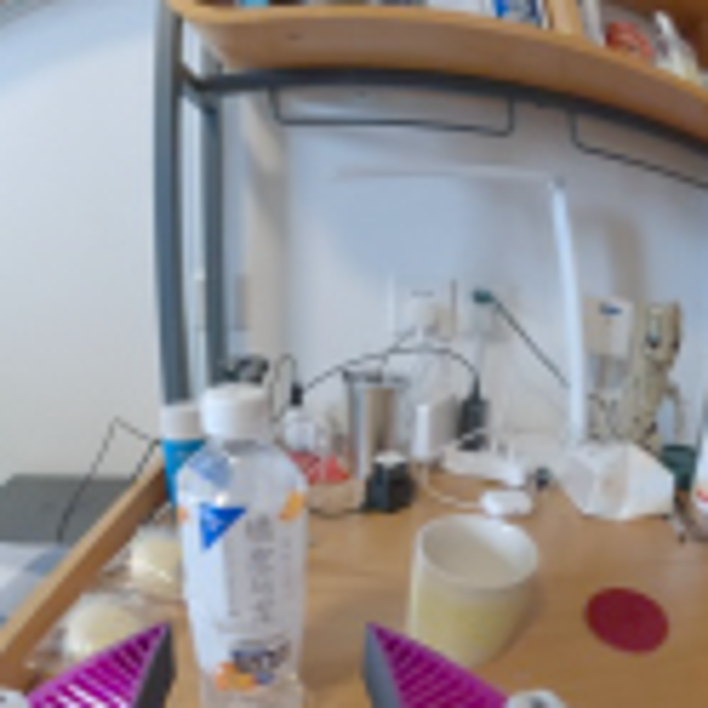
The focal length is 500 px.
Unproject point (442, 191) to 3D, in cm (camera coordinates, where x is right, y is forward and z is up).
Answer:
(13.3, 68.7, 23.6)

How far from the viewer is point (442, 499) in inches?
24.10

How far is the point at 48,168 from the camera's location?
69.4cm

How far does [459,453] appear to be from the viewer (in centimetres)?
68.4

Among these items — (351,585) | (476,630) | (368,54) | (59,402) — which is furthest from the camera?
(59,402)

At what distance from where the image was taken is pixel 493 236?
0.697m

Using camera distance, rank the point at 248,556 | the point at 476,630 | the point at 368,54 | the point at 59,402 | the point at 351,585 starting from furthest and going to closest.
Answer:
1. the point at 59,402
2. the point at 368,54
3. the point at 351,585
4. the point at 476,630
5. the point at 248,556

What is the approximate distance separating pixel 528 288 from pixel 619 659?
1.702 ft

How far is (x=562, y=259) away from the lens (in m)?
0.700

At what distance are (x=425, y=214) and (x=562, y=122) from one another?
28.5cm

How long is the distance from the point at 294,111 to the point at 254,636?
66.7 cm

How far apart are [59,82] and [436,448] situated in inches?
34.33

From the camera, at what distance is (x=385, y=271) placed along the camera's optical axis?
0.710 metres

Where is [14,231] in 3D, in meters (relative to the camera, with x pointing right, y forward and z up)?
(-0.577, 0.711, 0.243)

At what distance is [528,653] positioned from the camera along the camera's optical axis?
34.2 cm

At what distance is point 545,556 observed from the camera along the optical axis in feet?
1.587

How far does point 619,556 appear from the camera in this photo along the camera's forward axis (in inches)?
18.76

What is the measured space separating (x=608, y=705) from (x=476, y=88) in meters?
0.709

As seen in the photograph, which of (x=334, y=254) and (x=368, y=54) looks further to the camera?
(x=334, y=254)

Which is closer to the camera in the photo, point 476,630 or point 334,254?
point 476,630

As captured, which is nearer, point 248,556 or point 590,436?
point 248,556

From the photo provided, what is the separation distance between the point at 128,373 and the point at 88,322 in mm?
113

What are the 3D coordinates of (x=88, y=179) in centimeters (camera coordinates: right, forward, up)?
(-41.6, 70.2, 30.5)
